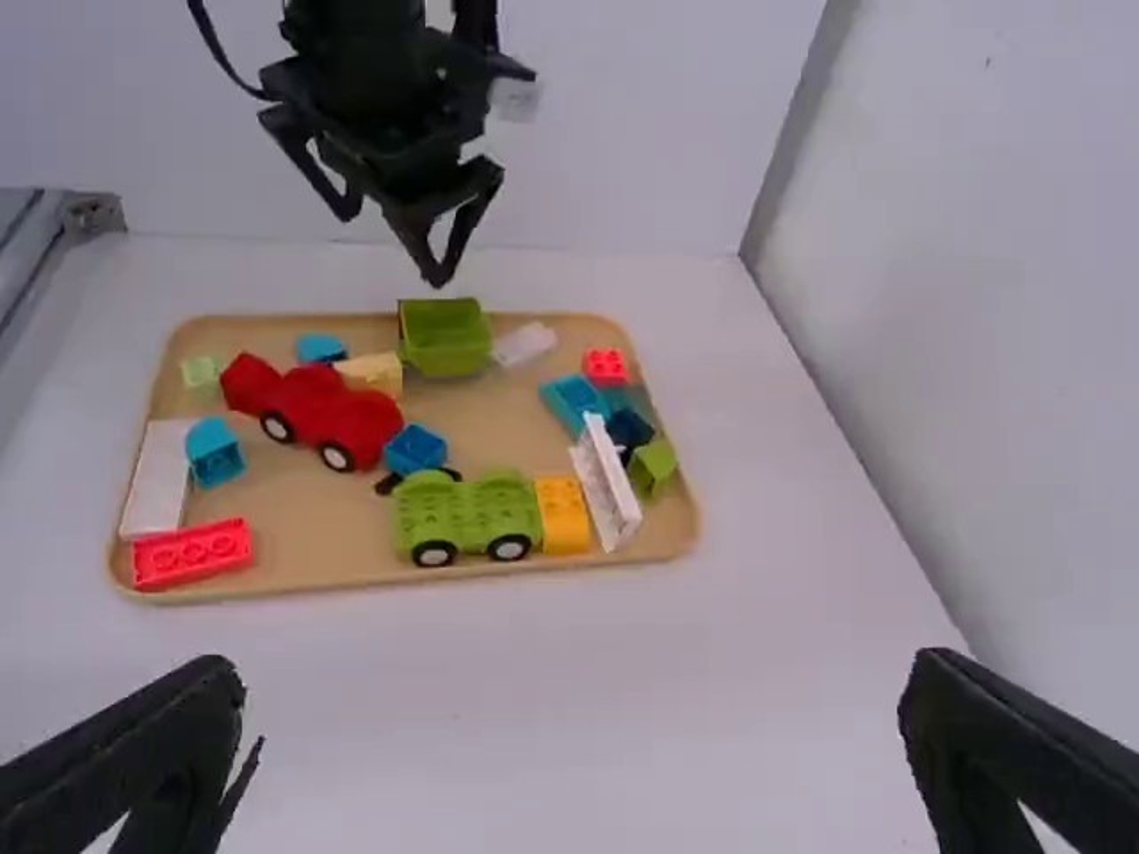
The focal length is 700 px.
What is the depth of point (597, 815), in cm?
36.5
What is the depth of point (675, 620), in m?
0.455
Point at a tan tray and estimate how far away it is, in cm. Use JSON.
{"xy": [356, 577], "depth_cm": 43.2}
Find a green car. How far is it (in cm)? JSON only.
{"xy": [467, 520], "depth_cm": 45.2}
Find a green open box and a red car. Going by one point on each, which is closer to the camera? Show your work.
Green open box: pixel (444, 337), depth ~ 55.5 cm
Red car: pixel (330, 417), depth ~ 48.3 cm
Depths: 48.3 < 55.5
Answer: red car
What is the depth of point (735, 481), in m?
0.552
